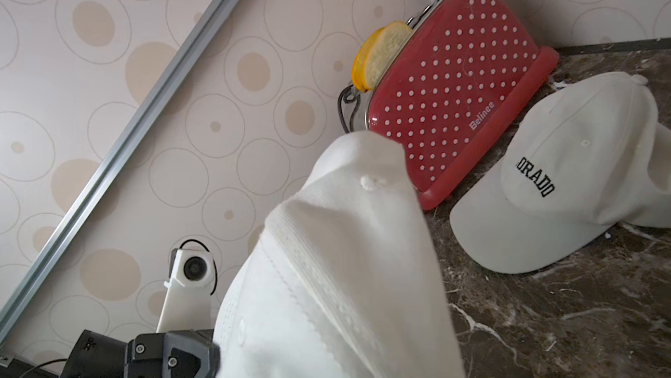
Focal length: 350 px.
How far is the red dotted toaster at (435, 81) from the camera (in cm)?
49.8
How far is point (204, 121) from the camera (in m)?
0.620
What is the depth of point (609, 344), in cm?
30.1
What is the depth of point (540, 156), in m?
0.389
